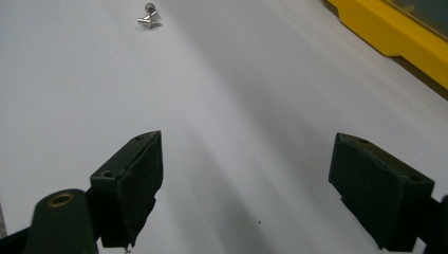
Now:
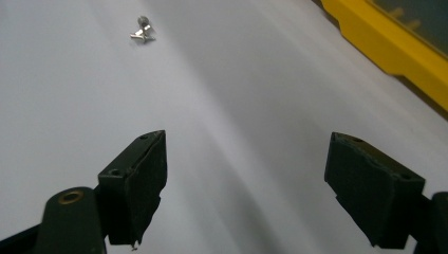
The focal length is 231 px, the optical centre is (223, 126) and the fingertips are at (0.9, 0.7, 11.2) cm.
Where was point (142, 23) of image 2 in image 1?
[149, 9]
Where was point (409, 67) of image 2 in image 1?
[406, 46]
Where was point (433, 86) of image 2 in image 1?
[430, 63]
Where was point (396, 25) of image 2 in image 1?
[393, 9]
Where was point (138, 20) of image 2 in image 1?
[146, 6]
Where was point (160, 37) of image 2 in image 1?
[166, 24]
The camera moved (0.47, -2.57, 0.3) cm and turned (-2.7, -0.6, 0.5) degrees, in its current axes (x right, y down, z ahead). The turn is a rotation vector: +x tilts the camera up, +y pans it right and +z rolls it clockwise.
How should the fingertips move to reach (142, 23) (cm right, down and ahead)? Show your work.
Same point in image 1: (149, 9)
Lens distortion: small
Without the rotation = (149, 9) rotated by (2.7, 0.6, -0.5) degrees = (149, -4)
Disparity in y = -4 − 23 = -27 px
Pixels from centre = -4 − 126 = -130 px
Depth = (focal length × move down − pixels from centre × move ahead) ÷ disparity = (231 × (-2.57) − (-130) × 0.3) ÷ (-27) = (-593.67 − (-39)) ÷ (-27) = -554.67 ÷ (-27) = 20.5 cm
Right of the camera ≈ -7.4 cm
Down from the camera ≈ -9.3 cm
Offset = (right, down, depth) − fingertips = (-7.4, -9.3, 20.5) − (0.9, 0.7, 11.2) = (-8.3, -10.0, 9.3) cm
If I closed now, would that point be between the fingertips? no
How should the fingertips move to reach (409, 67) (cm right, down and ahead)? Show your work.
Same point in image 1: (406, 46)
Lens distortion: small
Without the rotation = (406, 46) rotated by (2.7, 0.6, -0.5) degrees = (413, 31)
Disparity in y = 31 − 67 = -36 px
Pixels from centre = 31 − 126 = -95 px
Depth = (focal length × move down − pixels from centre × move ahead) ÷ disparity = (231 × (-2.57) − (-95) × 0.3) ÷ (-36) = (-593.67 − (-28.5)) ÷ (-36) = -565.17 ÷ (-36) = 15.7 cm
Right of the camera ≈ 12.8 cm
Down from the camera ≈ -4.1 cm
Offset = (right, down, depth) − fingertips = (12.8, -4.1, 15.7) − (0.9, 0.7, 11.2) = (11.9, -4.8, 4.5) cm
If I closed now, would that point be between the fingertips? no
